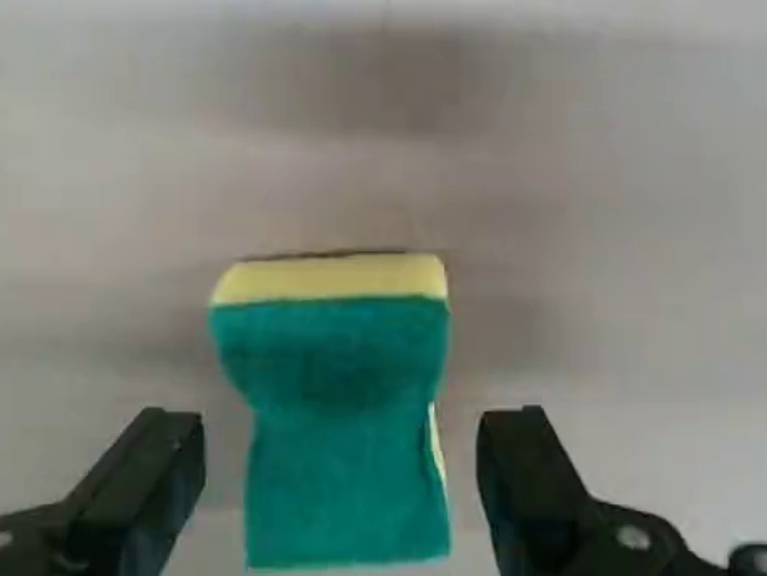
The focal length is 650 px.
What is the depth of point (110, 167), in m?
0.192
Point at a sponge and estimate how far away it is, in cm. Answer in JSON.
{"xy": [331, 343], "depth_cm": 17.6}
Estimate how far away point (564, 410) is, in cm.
22.1
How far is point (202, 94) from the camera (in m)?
0.186
